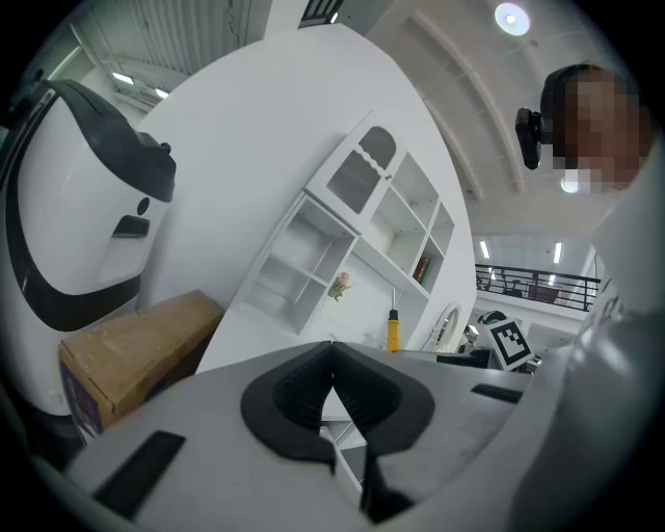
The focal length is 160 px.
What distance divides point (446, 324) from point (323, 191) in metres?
2.028

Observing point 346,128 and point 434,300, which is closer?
point 346,128

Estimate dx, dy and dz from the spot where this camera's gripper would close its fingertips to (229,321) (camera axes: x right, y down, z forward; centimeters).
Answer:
(-31.5, 11.4, 29.9)

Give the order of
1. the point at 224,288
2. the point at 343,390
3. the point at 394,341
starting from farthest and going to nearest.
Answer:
the point at 224,288 > the point at 394,341 > the point at 343,390

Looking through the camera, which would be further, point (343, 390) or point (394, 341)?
point (394, 341)

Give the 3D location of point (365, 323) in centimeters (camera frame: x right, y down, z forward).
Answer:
(23.5, 40.2, 104.3)

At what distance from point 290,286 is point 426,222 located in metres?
0.914

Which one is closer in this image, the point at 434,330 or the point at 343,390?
the point at 343,390

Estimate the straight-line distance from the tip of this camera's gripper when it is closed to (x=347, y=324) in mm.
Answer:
933

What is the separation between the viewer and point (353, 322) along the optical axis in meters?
0.998

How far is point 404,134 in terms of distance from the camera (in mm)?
1072

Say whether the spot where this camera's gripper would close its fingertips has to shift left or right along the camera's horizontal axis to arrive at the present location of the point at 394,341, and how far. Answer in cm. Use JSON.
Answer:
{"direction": "right", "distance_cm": 8.4}

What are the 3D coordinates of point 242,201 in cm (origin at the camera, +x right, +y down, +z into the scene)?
(-42.8, -31.4, 66.9)

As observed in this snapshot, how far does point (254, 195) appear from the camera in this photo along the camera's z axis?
27.07 inches

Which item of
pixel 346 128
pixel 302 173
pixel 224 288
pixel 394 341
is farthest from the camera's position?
pixel 346 128

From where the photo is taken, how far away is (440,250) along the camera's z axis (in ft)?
3.099

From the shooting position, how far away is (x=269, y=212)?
727mm

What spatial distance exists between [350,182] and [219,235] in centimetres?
64.1

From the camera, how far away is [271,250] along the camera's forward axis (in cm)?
53.2

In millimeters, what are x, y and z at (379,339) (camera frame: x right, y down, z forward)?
(357, 542, 1073)

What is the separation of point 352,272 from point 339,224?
0.396m

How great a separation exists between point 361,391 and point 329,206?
59.2 cm

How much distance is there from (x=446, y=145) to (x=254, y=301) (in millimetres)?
6169

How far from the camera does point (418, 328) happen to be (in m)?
1.340

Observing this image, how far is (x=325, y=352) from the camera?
9.6 cm

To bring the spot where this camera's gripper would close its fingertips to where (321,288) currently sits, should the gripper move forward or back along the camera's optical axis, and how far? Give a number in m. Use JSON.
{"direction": "forward", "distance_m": 0.551}

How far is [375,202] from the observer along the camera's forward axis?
0.670 meters
